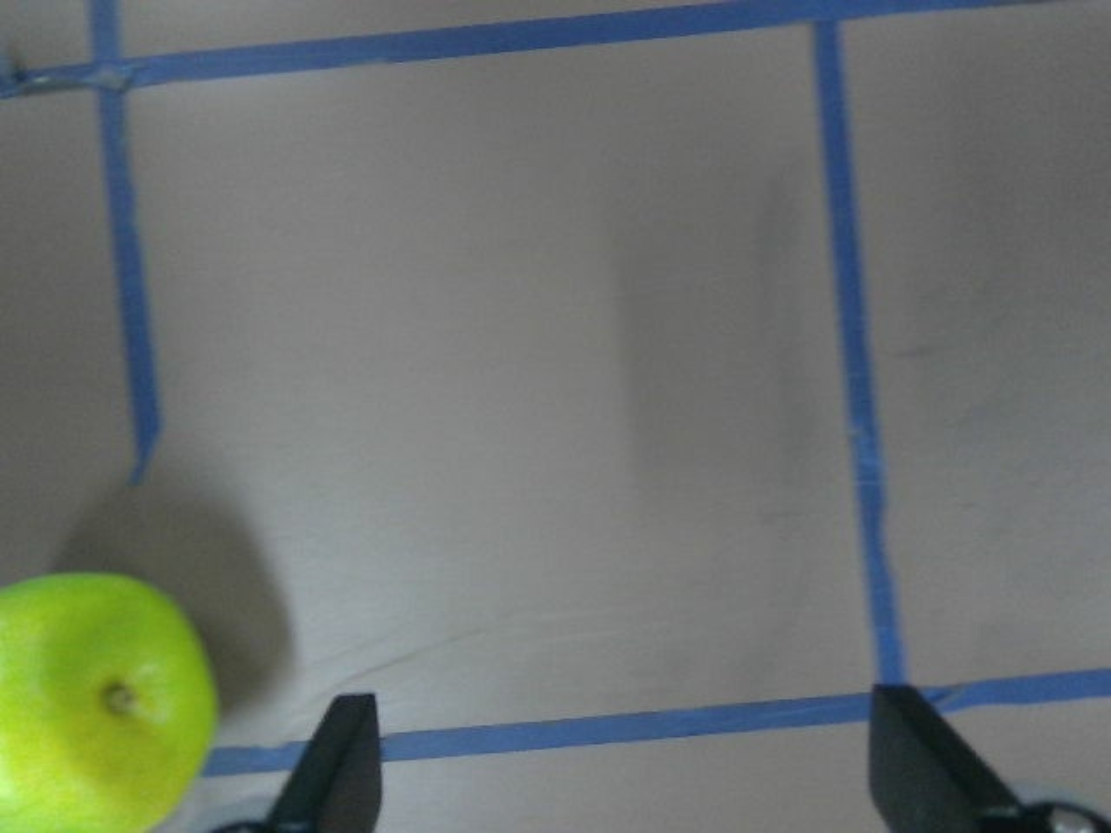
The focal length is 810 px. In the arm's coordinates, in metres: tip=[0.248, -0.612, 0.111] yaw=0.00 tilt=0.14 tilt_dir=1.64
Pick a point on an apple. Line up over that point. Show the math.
Apple: at (110, 710)
Where the gripper would land: (599, 595)
Offset right in the picture ≈ -0.149 m
Offset up in the picture ≈ -0.025 m
Picture right, in the arm's axes = (cos(yaw), sin(yaw)) = (cos(0.00), sin(0.00)) = (1.000, 0.000)
Picture up, in the arm's axes = (-sin(yaw), cos(yaw)) = (0.000, 1.000)
Move = offset right × picture right + offset up × picture up = -0.149 × (1.000, 0.000) + (-0.025) × (0.000, 1.000) = (-0.149, -0.025) m
New position = tip + move = (0.248, -0.612) + (-0.149, -0.025) = (0.099, -0.637) m
Length of the move = √((-0.149)² + (-0.025)²) = 0.151 m
Lined up before the move (within 0.02 m)? 0.151 ≥ 0.02, so no
